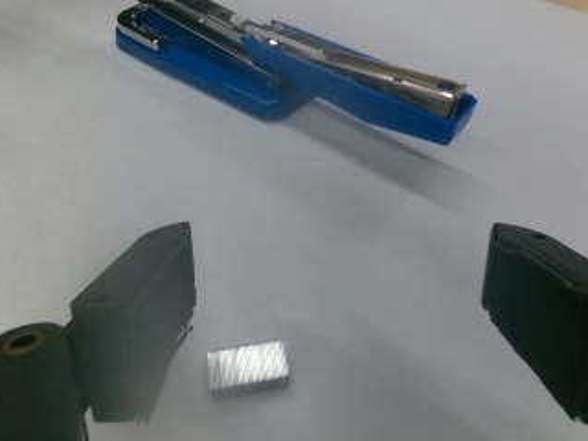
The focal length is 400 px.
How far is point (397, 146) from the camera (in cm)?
19.7
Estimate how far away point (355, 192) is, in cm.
17.7
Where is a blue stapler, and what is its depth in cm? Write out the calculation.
Pixel: (267, 67)
Edges: (277, 118), (306, 33)
Size in the image = √((306 − 277)² + (118 − 33)²) = 90 px
Physical size ≈ 4.3 cm
Distance = focal length × physical size / size in the image = 400 × 4.3 / 90 = 19.1 cm
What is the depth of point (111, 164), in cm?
18.3
